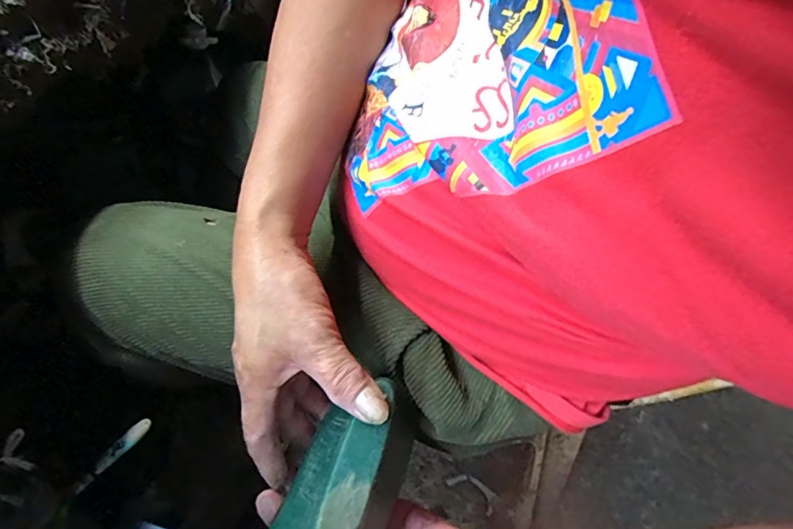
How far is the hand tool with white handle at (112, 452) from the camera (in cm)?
48.9
